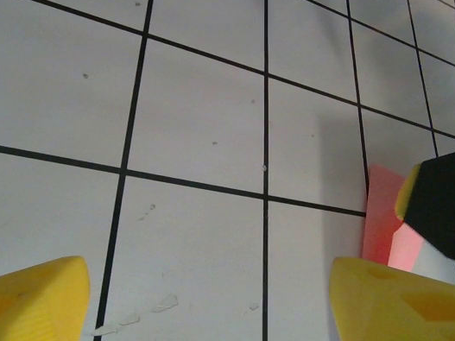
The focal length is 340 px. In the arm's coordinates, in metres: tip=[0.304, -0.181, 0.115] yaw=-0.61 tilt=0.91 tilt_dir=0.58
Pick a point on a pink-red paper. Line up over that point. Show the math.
Pink-red paper: at (391, 243)
Going straight down, the gripper lands at: (120, 275)
Gap right in the picture: about 0.206 m
Gap up in the picture: about 0.025 m
Picture right, in the arm's axes = (cos(yaw), sin(yaw)) = (cos(-0.61), sin(-0.61)) = (0.820, -0.573)
Picture up, in the arm's axes = (-sin(yaw), cos(yaw)) = (0.573, 0.820)
Move = gap right * picture right + gap up * picture up = 0.206 * (0.820, -0.573) + 0.025 * (0.573, 0.820) = (0.183, -0.098) m
Goal = tip + move = (0.304, -0.181) + (0.183, -0.098) = (0.487, -0.279) m
Length of the move = sqrt(0.183^2 + (-0.098)^2) = 0.208 m
Lined up already (within 0.02 m)? 0.208 >= 0.02, so no
